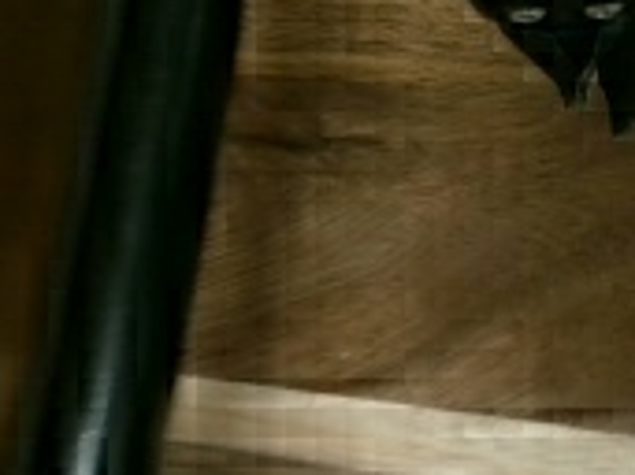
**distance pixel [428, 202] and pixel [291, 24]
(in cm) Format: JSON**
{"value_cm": 6}

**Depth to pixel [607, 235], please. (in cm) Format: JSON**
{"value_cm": 24}

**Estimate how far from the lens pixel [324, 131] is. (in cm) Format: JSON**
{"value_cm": 27}

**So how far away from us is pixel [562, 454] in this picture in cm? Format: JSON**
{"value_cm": 23}

